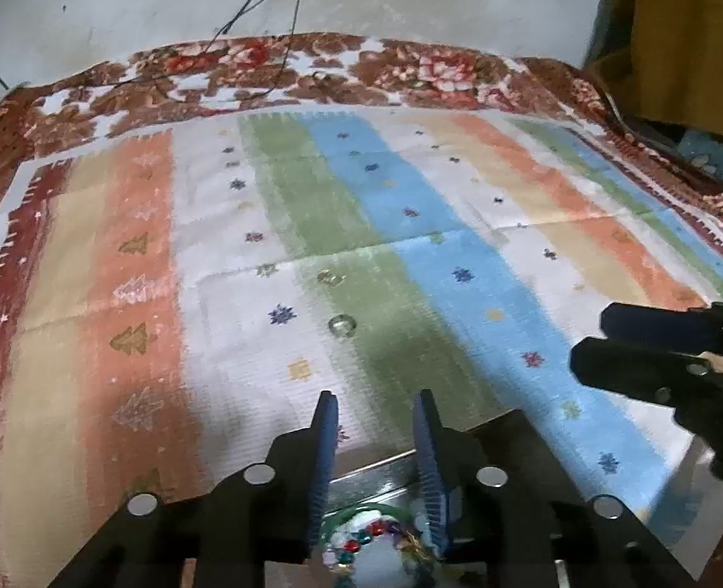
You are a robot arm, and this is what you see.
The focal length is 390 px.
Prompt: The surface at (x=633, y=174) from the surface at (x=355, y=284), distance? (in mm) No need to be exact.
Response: ~853 millimetres

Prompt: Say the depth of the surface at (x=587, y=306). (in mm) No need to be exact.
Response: The camera is 383 millimetres from the surface at (x=587, y=306).

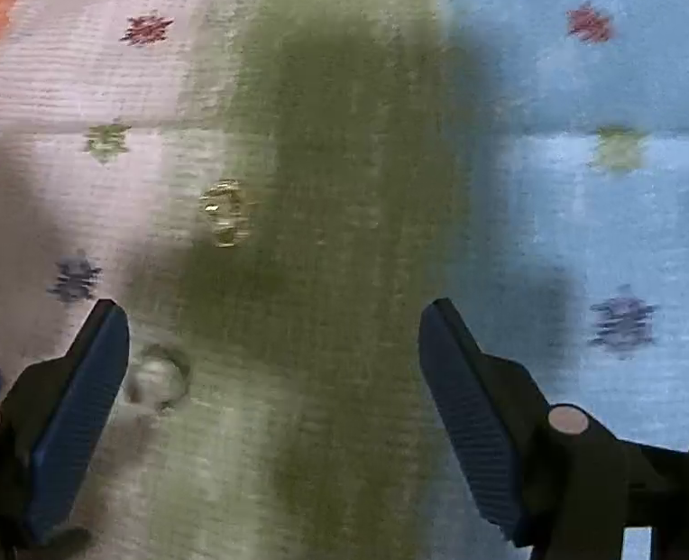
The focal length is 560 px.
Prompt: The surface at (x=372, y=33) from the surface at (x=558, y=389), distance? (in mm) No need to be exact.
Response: ~145 millimetres

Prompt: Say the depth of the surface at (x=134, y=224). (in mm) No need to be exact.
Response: The camera is 191 millimetres from the surface at (x=134, y=224).

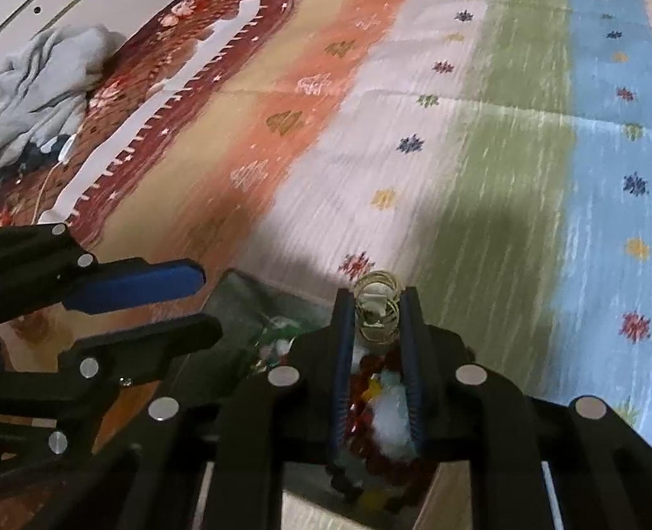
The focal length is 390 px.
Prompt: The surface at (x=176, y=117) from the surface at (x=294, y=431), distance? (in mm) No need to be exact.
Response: ~463 millimetres

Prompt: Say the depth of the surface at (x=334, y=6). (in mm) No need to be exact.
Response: The camera is 475 millimetres from the surface at (x=334, y=6).

